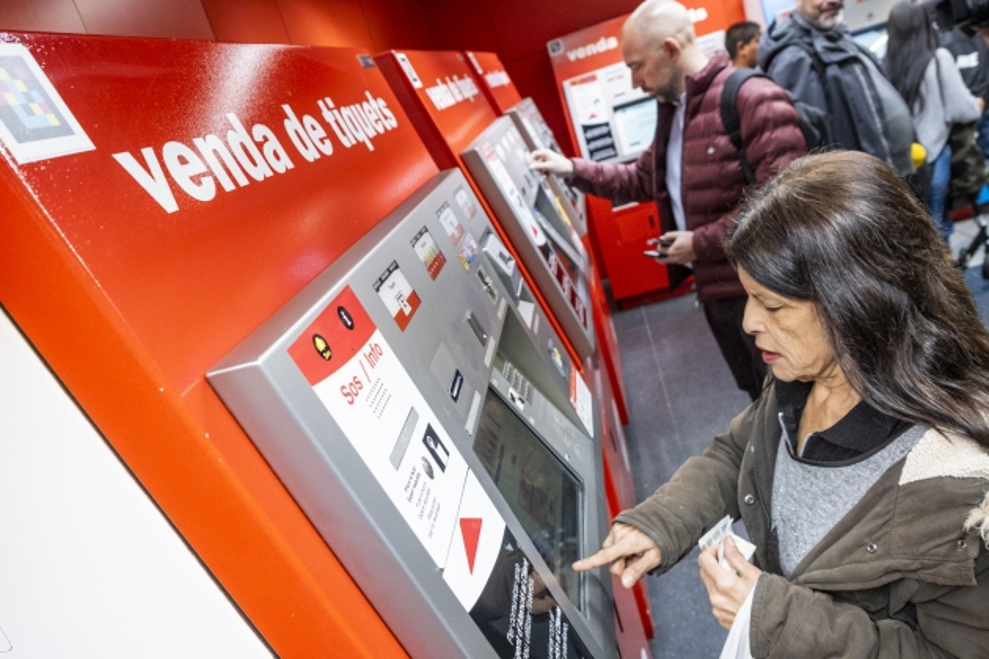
As the crow flies, the backpack strap seen at x=733, y=116 to the ticket machine touchscreen seen at x=534, y=487 is 1.0 m.
Of the ticket machine touchscreen seen at x=534, y=487 and the backpack strap seen at x=733, y=116, the one in front from the camera's view is the ticket machine touchscreen.
